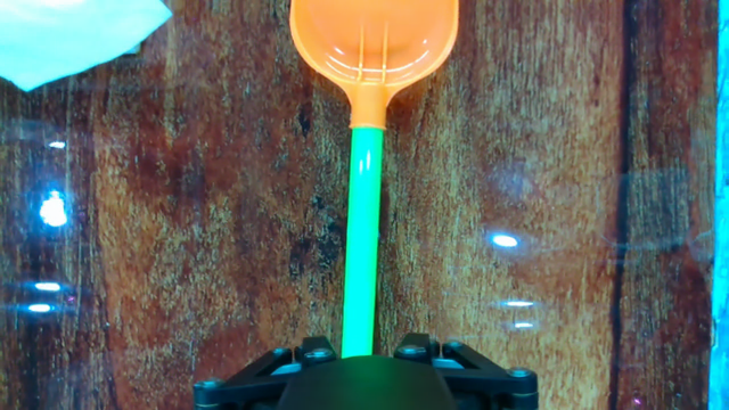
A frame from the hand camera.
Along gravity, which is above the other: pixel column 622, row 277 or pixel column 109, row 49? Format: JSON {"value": "pixel column 109, row 49"}
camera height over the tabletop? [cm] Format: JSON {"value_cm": 34.3}
